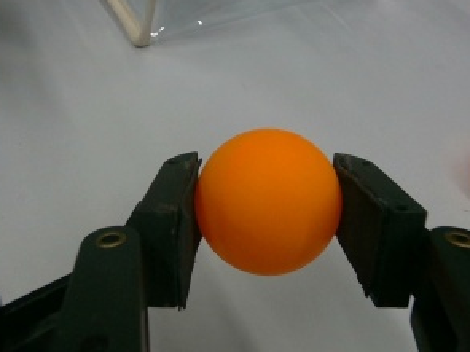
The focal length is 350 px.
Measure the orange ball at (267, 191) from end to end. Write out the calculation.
Physical size ≈ 3.5 cm
Edge pixels: (267, 129), (267, 274)
Size in the image = 274 - 129 = 145 px
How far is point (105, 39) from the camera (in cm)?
22.9
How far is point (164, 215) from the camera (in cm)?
7.0
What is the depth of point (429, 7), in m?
0.32
